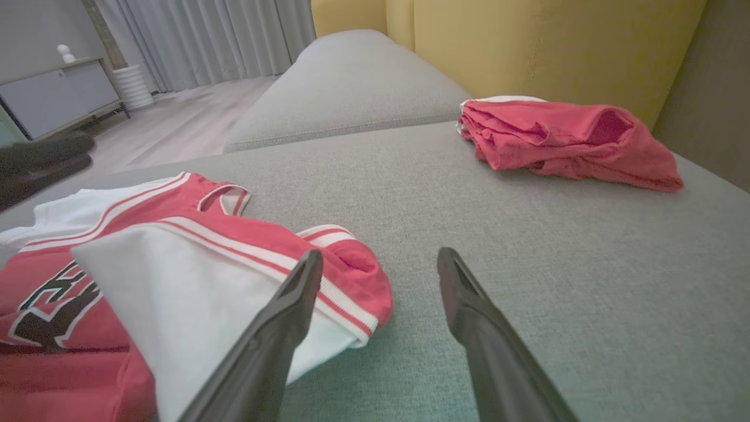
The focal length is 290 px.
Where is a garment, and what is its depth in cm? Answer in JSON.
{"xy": [574, 141], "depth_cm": 22.3}
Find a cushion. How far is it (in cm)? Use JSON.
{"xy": [358, 87], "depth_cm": 65.3}
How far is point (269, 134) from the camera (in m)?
0.565
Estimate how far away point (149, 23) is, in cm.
286.3
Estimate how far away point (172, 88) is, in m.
3.247
